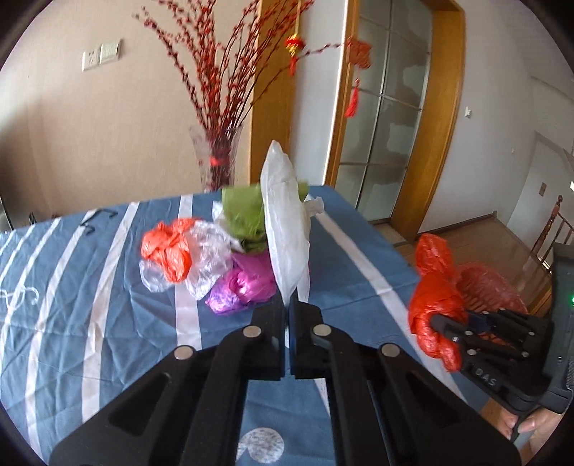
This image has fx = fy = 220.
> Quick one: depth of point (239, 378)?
approximately 5.6 cm
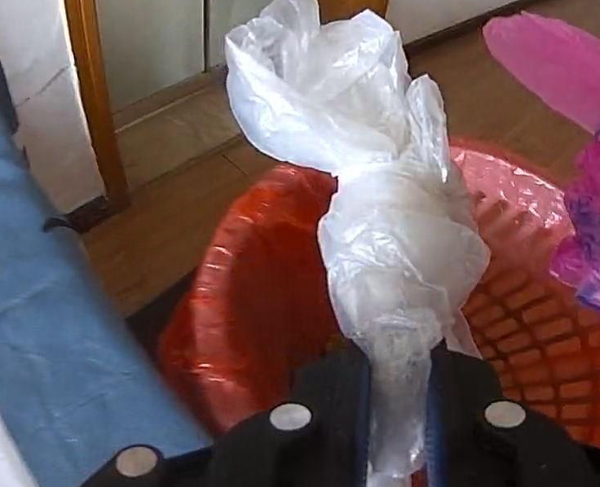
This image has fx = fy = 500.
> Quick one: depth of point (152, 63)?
approximately 138.6 cm
